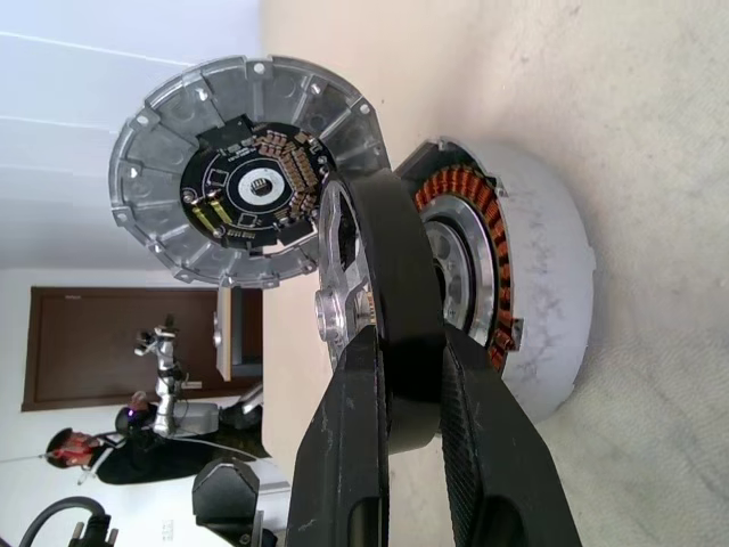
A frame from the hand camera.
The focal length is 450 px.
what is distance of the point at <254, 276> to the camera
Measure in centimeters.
Approx. 18.1 cm.
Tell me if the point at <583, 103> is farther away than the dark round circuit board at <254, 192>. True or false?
False.
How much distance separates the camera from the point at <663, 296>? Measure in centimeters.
Approx. 9.7 cm.
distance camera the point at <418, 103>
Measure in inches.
Approx. 8.0 in.
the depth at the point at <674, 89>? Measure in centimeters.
Approx. 9.6 cm.
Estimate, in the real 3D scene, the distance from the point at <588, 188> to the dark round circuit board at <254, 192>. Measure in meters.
Approx. 0.104 m.
